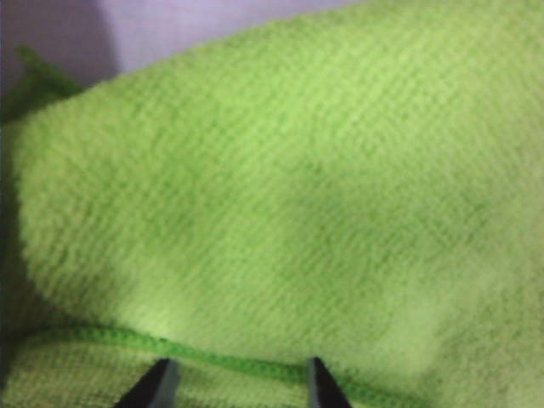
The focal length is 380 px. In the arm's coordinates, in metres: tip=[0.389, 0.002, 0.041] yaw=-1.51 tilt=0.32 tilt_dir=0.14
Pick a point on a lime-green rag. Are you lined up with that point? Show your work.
Lime-green rag: at (312, 184)
Going straight down, the gripper lands at: (242, 356)
Gap right in the image ≈ 0.016 m
Gap up in the image ≈ 0.044 m
Image right, in the arm's axes = (cos(yaw), sin(yaw)) = (cos(-1.51), sin(-1.51)) = (0.061, -0.998)
Image up, in the arm's axes = (-sin(yaw), cos(yaw)) = (0.998, 0.061)
Move = gap right × image right + gap up × image up = 0.016 × (0.061, -0.998) + 0.044 × (0.998, 0.061) = (0.045, -0.013) m
Goal = tip + move = (0.389, 0.002) + (0.045, -0.013) = (0.434, -0.011) m
Length of the move = √(0.045² + (-0.013)²) = 0.047 m
Lined up (within 0.02 m)? 0.047 ≥ 0.02, so no
